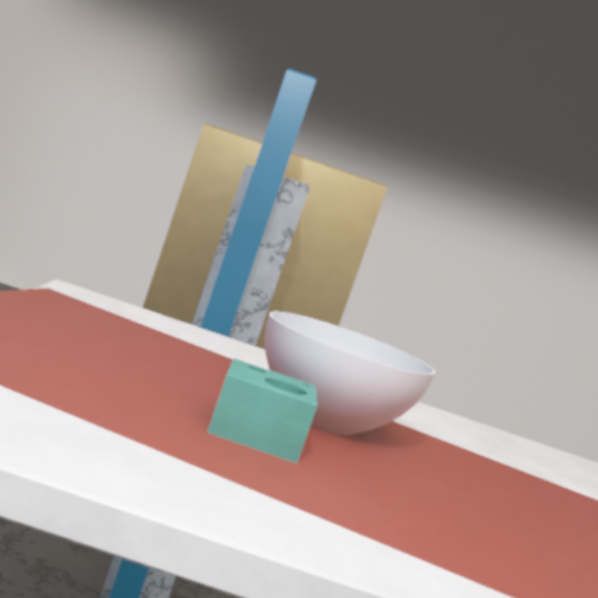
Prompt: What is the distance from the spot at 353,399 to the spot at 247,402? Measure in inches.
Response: 5

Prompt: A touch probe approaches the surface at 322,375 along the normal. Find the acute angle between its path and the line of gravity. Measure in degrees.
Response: 72

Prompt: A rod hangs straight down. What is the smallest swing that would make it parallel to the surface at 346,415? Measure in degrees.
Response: 43

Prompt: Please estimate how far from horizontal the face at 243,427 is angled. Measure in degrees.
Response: 90

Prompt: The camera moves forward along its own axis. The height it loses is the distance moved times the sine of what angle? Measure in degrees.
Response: 6

